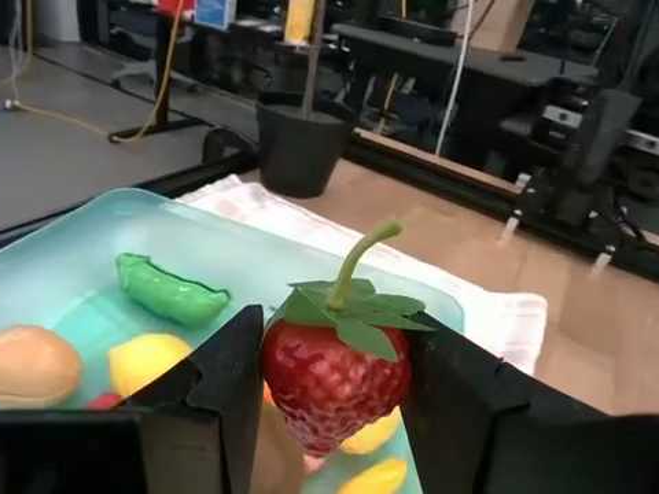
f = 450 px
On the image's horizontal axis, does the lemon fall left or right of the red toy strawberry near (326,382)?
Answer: left
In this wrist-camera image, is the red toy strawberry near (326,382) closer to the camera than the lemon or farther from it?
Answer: closer
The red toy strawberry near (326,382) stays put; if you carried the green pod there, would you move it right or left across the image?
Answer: right
